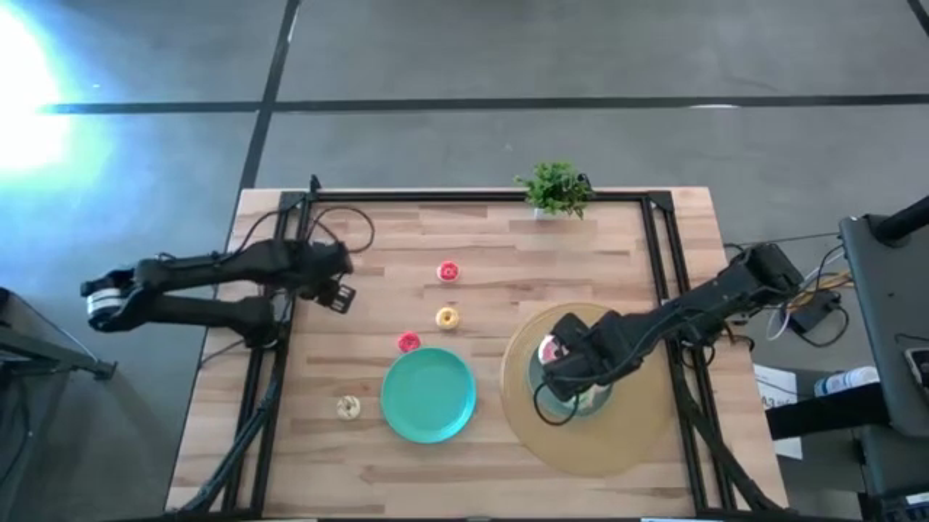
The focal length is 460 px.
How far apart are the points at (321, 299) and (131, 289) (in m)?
0.33
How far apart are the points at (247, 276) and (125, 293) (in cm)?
17.8
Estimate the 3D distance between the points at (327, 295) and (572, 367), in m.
0.52
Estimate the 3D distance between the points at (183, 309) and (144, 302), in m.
0.10
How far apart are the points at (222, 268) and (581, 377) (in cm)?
59.1
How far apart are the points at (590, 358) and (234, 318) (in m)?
0.65
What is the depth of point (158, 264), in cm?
70.4
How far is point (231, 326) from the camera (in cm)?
88.9
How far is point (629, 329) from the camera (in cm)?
66.4
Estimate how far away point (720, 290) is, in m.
0.64
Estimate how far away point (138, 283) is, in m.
0.68
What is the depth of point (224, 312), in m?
0.86
